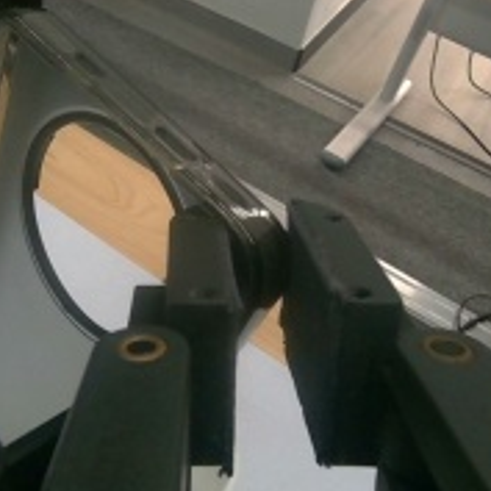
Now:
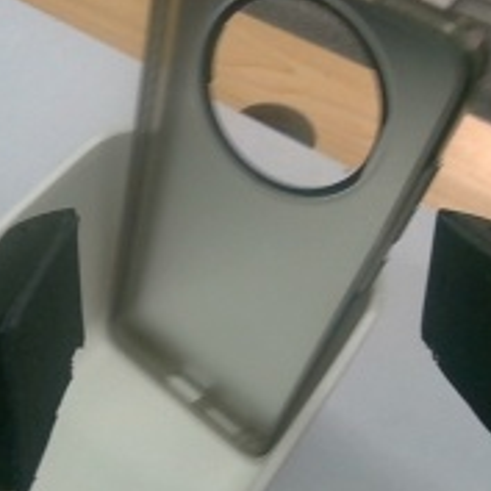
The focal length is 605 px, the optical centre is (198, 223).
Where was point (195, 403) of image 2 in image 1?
out of view
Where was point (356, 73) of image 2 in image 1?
hidden
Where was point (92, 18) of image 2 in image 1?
[55, 181]
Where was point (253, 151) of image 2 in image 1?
hidden
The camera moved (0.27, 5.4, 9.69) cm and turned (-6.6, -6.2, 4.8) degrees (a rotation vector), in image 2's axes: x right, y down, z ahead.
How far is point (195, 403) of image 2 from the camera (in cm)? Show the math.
Same point in image 1: out of view, so can't triangulate
Depth by eye ~ 23.0 cm
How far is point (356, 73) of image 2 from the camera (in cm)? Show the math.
Same point in image 1: hidden, so can't triangulate
Depth by eye ~ 37.9 cm
